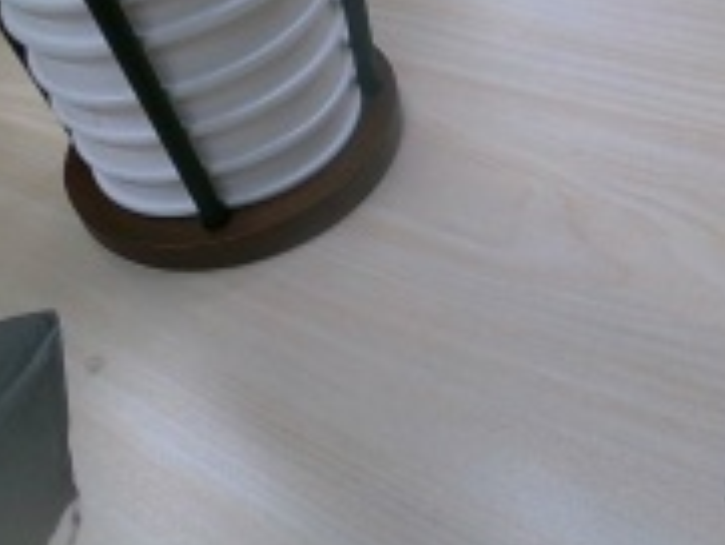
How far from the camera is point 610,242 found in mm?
221

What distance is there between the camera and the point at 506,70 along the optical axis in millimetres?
276

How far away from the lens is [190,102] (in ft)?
0.704

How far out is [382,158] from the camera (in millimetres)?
252

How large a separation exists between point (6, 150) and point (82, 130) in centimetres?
9.1

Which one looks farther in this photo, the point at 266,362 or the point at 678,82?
the point at 678,82

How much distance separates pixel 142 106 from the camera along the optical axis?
0.694 ft

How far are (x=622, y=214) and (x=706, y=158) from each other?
0.095 ft

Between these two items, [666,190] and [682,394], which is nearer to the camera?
[682,394]

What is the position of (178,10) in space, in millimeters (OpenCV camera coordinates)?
(-42, -59, 197)

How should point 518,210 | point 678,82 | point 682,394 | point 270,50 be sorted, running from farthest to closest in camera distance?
point 678,82 → point 518,210 → point 270,50 → point 682,394

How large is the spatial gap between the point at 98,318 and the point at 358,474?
0.305ft

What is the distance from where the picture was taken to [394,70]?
0.289 m

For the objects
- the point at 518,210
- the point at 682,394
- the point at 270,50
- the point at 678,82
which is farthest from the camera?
the point at 678,82

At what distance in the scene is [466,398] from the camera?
0.199 m

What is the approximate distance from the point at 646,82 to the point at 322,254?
0.355 feet

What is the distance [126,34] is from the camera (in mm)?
193

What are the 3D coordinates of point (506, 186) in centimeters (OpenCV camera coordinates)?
(3.9, -2.3, 24.2)

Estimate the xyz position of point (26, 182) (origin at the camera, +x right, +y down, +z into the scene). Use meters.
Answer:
(-0.114, -0.030, 0.290)

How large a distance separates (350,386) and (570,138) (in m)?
0.099

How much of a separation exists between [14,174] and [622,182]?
198mm

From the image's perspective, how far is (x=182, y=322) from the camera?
0.762 feet
